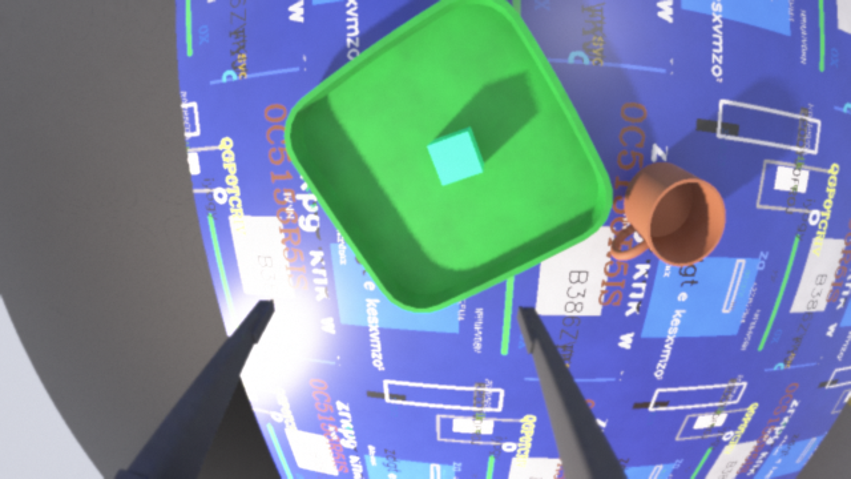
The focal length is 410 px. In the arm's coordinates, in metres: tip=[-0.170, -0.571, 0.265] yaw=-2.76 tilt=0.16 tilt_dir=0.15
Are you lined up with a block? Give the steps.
Block: pixel (456, 156)
Spot straight below the gripper: (456, 167)
Offset right in the picture ≈ 0.000 m
Offset up in the picture ≈ 0.010 m
Picture right, in the arm's axes = (cos(yaw), sin(yaw)) = (cos(-2.76), sin(-2.76)) = (-0.928, -0.372)
Picture up, in the arm's axes = (-sin(yaw), cos(yaw)) = (0.372, -0.928)
Move = offset right · picture right + offset up · picture up = 0.000 · (-0.928, -0.372) + 0.010 · (0.372, -0.928) = (0.004, -0.009) m
Goal = tip + move = (-0.170, -0.571) + (0.004, -0.009) = (-0.166, -0.580) m
Length of the move = √(0.004² + (-0.009)²) = 0.010 m
Lined up (within 0.02 m)? 0.010 < 0.02, so yes
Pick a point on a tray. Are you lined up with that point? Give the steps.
Tray: pixel (395, 173)
Spot straight below the gripper: (456, 167)
Offset right in the picture ≈ -0.070 m
Offset up in the picture ≈ -0.021 m
Picture right, in the arm's axes = (cos(yaw), sin(yaw)) = (cos(-2.76), sin(-2.76)) = (-0.928, -0.372)
Picture up, in the arm's axes = (-sin(yaw), cos(yaw)) = (0.372, -0.928)
Move = offset right · picture right + offset up · picture up = -0.070 · (-0.928, -0.372) + (-0.021) · (0.372, -0.928) = (0.057, 0.046) m
Goal = tip + move = (-0.170, -0.571) + (0.057, 0.046) = (-0.113, -0.525) m
Length of the move = √(0.057² + 0.046²) = 0.073 m
Lined up (within 0.02 m)? 0.073 ≥ 0.02, so no
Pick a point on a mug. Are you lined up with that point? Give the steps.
Mug: pixel (674, 218)
Spot straight below the gripper: (456, 167)
Offset right in the picture ≈ 0.252 m
Offset up in the picture ≈ -0.043 m
Picture right, in the arm's axes = (cos(yaw), sin(yaw)) = (cos(-2.76), sin(-2.76)) = (-0.928, -0.372)
Picture up, in the arm's axes = (-sin(yaw), cos(yaw)) = (0.372, -0.928)
Move = offset right · picture right + offset up · picture up = 0.252 · (-0.928, -0.372) + (-0.043) · (0.372, -0.928) = (-0.250, -0.054) m
Goal = tip + move = (-0.170, -0.571) + (-0.250, -0.054) = (-0.420, -0.625) m
Length of the move = √((-0.250)² + (-0.054)²) = 0.256 m
Lined up (within 0.02 m)? 0.256 ≥ 0.02, so no
